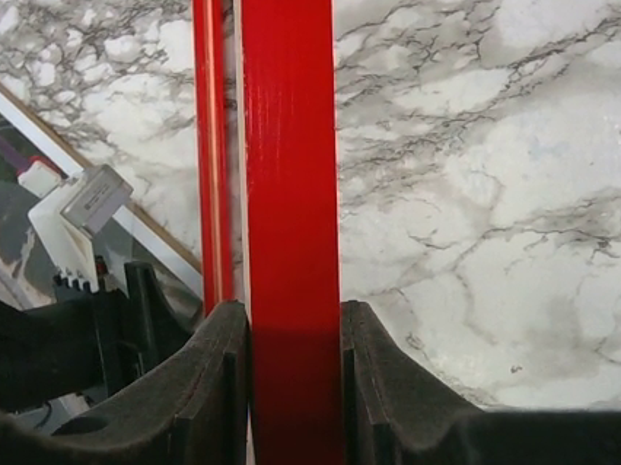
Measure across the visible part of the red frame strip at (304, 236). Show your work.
Physical size ~ 1.9 cm
Opposite edges: (247, 238), (338, 236)
Apparent size = sqrt((338 - 247)**2 + (238 - 236)**2) = 91 px
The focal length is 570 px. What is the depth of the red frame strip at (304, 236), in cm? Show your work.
Distance from the camera = focal length * physical size / apparent size = 570 * 1.9 / 91 = 11.9 cm
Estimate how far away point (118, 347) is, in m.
0.337
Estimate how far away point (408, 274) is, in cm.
39.7
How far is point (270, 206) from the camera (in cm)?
11.8
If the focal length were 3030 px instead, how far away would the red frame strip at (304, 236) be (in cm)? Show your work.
Distance from the camera = focal length * physical size / apparent size = 3030 * 1.9 / 91 = 63.3 cm
